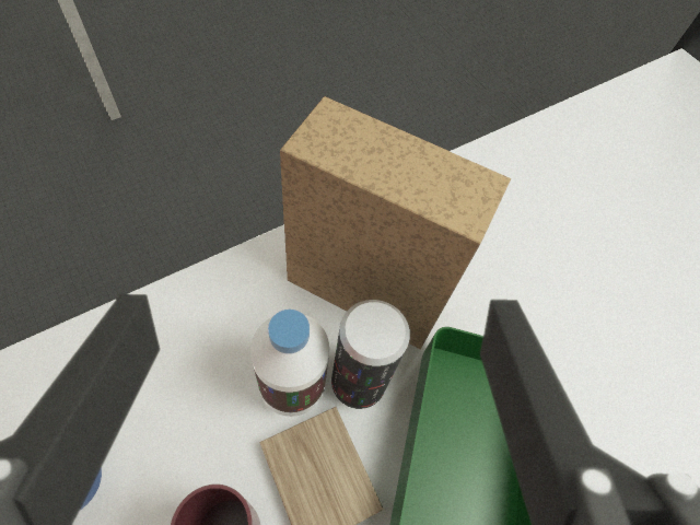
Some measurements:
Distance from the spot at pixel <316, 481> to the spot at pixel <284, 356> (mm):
133 millimeters
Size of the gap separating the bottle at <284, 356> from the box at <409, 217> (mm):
61 millimeters
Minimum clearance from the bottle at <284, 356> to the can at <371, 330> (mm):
6 millimeters
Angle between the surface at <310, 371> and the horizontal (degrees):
56°
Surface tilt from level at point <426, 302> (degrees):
90°
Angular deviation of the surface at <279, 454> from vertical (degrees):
90°
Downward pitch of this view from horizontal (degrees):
60°
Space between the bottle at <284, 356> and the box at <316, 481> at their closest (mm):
8 millimeters
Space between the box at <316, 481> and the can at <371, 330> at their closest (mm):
8 millimeters
